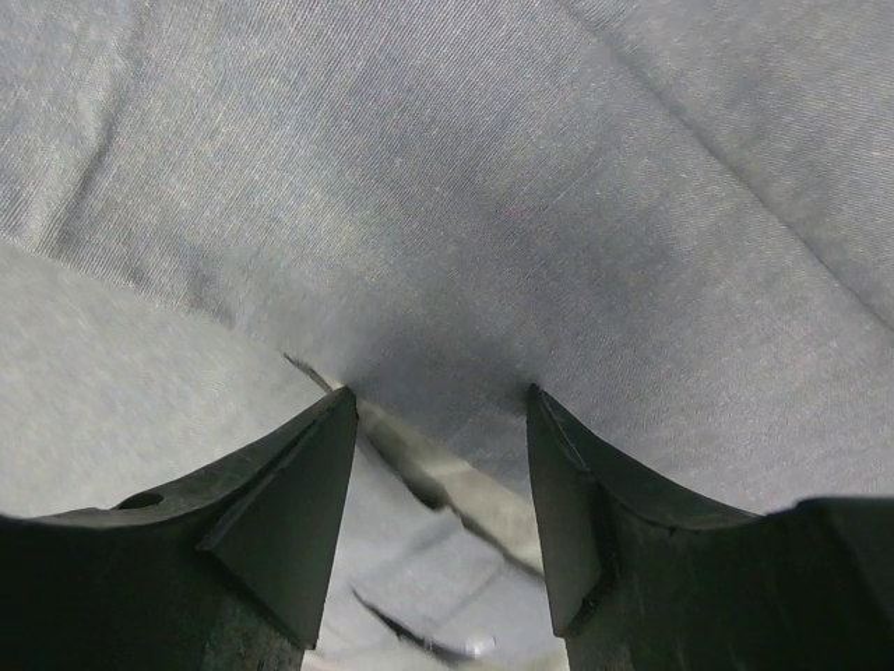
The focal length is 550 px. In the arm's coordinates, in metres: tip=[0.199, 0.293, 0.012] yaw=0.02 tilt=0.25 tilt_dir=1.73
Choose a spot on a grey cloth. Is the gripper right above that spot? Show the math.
Grey cloth: pixel (619, 203)
Where the gripper would land: (438, 394)
Error right in the image ≈ 0.040 m
Error up in the image ≈ 0.056 m
Image right, in the arm's axes = (cos(yaw), sin(yaw)) = (cos(0.02), sin(0.02)) = (1.000, 0.020)
Image up, in the arm's axes = (-sin(yaw), cos(yaw)) = (-0.020, 1.000)
Move = error right × image right + error up × image up = 0.040 × (1.000, 0.020) + 0.056 × (-0.020, 1.000) = (0.039, 0.057) m
Target = tip + move = (0.199, 0.293) + (0.039, 0.057) = (0.238, 0.350) m
Length of the move = √(0.039² + 0.057²) = 0.069 m
Lined up (within 0.02 m)? 0.069 ≥ 0.02, so no
